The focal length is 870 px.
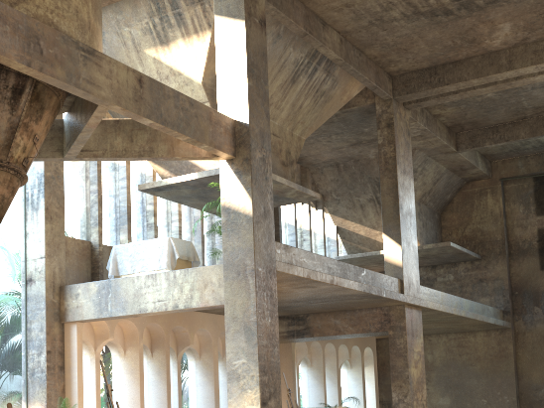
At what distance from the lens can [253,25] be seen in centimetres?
1531

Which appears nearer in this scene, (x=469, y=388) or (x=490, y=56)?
(x=490, y=56)

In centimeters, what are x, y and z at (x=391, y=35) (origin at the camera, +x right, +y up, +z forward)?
(251, 354, 1939)

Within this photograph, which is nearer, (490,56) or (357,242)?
(490,56)

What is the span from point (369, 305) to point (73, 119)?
9388 millimetres

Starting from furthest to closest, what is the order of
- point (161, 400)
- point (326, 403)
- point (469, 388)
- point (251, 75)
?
point (469, 388)
point (326, 403)
point (161, 400)
point (251, 75)

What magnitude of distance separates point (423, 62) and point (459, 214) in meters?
9.94

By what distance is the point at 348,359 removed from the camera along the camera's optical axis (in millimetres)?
28192

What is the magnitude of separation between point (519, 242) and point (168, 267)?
16.3 meters

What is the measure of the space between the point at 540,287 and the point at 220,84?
17.0 metres

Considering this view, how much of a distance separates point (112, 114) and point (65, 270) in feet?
11.6

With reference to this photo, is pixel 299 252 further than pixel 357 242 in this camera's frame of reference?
No

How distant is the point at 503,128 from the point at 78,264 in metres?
13.8

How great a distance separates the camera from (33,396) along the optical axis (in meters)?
15.9

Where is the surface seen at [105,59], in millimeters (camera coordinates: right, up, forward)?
(-2245, 1938, 11926)

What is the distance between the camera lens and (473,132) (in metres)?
26.2

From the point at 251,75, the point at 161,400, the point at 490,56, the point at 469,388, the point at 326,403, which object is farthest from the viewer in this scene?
the point at 469,388

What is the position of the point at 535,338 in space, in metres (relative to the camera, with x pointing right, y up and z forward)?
(8.36, -4.29, 28.14)

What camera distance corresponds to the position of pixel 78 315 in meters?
16.2

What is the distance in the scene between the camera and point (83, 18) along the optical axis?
38.9 feet

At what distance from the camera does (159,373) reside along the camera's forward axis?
1876cm

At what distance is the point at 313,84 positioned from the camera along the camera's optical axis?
20029mm

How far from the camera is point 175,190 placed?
18.4 metres
